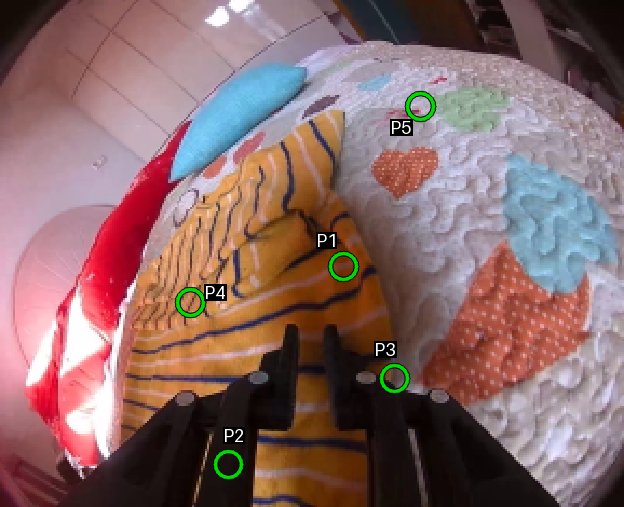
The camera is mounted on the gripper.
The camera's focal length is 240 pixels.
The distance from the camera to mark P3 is 10.2cm.
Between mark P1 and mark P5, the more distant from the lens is mark P5.
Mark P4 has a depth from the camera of 23.1cm.
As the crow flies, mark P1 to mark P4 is 17.3cm.
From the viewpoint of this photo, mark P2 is 4.1cm away.
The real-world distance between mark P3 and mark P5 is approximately 24.3cm.
